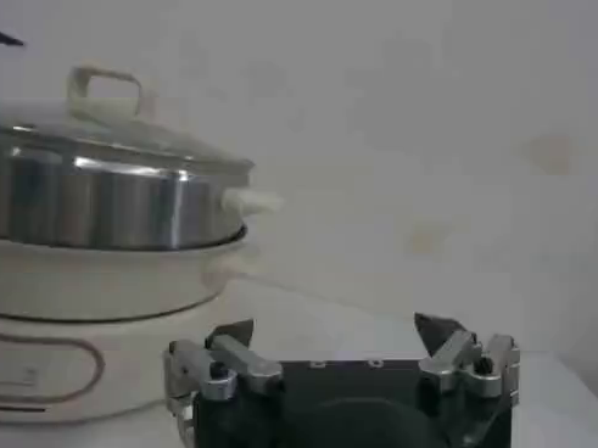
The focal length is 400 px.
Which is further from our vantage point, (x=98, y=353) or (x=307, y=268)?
(x=307, y=268)

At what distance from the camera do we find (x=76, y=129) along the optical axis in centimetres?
28.5

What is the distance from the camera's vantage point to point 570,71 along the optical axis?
55.9cm

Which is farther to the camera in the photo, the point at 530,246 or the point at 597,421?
the point at 530,246

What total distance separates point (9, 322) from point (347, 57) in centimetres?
55.8

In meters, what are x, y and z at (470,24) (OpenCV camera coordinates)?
(0.256, -0.297, 0.580)

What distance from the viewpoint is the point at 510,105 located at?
0.584 metres

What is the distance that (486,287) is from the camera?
634mm

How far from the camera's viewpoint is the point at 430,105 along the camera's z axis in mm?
610

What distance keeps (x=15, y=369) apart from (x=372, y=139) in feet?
1.750

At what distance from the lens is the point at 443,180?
623 mm

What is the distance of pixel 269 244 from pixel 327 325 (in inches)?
7.39

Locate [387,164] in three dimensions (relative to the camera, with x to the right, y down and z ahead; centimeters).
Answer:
(14.4, -9.5, 63.9)

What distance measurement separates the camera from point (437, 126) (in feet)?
2.008

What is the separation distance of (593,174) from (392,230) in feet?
1.023

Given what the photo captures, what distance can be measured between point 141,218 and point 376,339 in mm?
398

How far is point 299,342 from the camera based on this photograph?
1.714 feet

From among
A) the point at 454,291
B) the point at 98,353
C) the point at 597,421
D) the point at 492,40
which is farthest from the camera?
the point at 454,291

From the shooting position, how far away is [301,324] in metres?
0.579

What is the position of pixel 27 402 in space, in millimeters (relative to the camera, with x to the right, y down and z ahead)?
(-192, 127, 286)

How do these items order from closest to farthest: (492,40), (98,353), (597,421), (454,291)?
(98,353) → (597,421) → (492,40) → (454,291)

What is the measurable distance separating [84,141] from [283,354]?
327 millimetres
